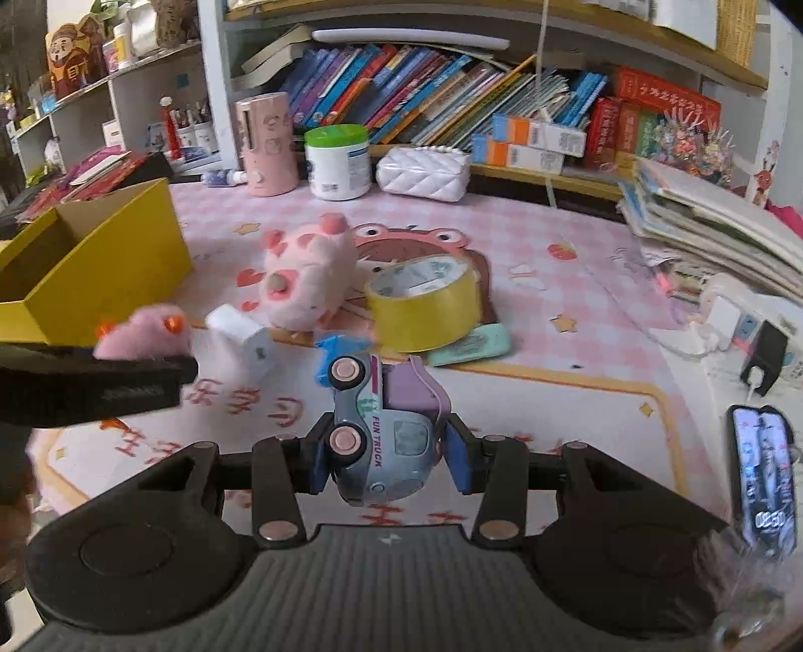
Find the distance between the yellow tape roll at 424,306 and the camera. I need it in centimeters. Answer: About 26.5cm.
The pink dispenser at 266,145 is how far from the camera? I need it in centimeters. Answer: It's about 50.5cm away.
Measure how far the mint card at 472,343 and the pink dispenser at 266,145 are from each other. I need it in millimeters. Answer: Estimated: 448mm.
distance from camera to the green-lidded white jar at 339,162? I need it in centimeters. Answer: The camera is 48.7cm from the green-lidded white jar at 339,162.
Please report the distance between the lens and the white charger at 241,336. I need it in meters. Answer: Looks like 0.259m.
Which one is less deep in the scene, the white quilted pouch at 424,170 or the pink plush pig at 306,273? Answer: The pink plush pig sits closer.
